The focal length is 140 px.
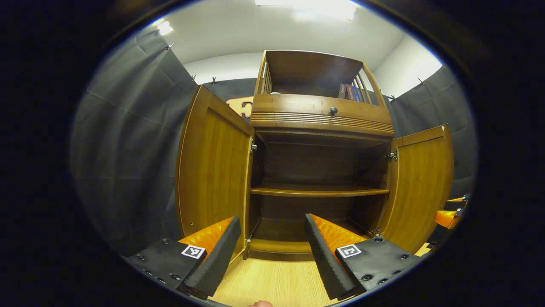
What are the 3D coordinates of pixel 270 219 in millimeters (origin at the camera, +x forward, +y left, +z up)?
(750, 5, -442)

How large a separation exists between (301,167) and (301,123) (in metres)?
0.363

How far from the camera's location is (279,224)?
0.736m

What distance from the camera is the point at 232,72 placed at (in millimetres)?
1298

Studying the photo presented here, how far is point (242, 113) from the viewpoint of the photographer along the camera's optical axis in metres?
0.983

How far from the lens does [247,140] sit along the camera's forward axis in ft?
1.404

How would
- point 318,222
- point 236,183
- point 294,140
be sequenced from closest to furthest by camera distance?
point 318,222
point 236,183
point 294,140

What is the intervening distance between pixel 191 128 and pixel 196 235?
0.167m

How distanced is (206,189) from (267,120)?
33.1cm

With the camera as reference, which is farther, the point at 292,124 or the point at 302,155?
the point at 302,155

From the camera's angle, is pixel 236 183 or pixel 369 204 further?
pixel 369 204

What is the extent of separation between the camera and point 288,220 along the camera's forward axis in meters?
0.740

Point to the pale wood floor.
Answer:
[272,281]

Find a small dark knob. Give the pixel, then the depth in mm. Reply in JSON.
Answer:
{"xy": [333, 111], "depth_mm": 424}

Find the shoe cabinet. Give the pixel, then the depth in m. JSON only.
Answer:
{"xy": [321, 128], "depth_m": 0.433}

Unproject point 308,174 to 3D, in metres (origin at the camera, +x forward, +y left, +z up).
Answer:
(0.734, -0.206, -0.118)

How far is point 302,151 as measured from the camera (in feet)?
2.460

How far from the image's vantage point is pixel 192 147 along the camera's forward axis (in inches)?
7.33

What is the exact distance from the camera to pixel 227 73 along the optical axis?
4.264ft

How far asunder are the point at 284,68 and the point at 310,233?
959mm
